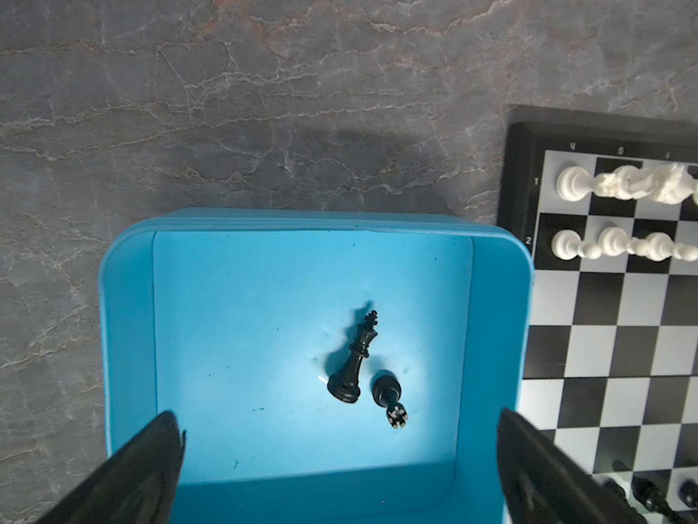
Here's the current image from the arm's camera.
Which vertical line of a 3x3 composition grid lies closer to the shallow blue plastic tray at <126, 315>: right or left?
left
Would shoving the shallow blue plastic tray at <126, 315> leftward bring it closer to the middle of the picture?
no
